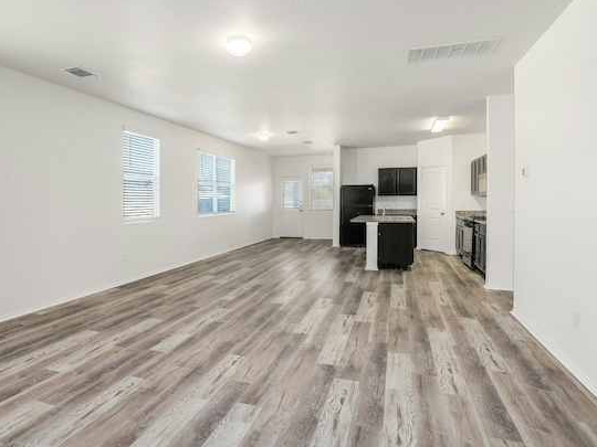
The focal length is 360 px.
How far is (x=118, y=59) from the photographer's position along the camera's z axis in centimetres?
347

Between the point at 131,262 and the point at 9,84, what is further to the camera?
the point at 131,262

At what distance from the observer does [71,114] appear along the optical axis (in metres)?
4.32

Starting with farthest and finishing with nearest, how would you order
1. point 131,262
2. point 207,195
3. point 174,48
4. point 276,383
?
point 207,195 > point 131,262 > point 174,48 > point 276,383

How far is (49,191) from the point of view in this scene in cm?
402

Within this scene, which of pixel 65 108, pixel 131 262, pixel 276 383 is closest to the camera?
pixel 276 383

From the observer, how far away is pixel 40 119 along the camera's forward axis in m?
3.93

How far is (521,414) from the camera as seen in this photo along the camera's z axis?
2079 mm

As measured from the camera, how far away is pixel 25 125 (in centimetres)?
376

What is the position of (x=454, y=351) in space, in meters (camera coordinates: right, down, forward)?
(1.24, 1.02, 2.95)

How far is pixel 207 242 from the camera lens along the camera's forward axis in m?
7.48

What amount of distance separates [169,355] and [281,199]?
8.48 metres

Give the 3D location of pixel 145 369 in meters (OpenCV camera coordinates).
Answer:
(-1.10, 1.05, 2.55)

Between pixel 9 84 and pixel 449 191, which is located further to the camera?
pixel 449 191

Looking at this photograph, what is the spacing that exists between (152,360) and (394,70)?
12.0ft

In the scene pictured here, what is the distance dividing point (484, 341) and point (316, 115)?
4109 mm

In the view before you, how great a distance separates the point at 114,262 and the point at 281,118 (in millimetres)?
3441

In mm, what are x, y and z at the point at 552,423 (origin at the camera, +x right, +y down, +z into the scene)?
(1348, 1068, 2002)

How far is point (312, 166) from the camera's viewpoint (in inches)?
422

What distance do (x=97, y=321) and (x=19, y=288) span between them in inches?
39.8

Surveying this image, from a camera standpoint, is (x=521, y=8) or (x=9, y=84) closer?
(x=521, y=8)

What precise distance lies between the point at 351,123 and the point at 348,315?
3901mm

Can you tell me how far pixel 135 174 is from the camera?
214 inches
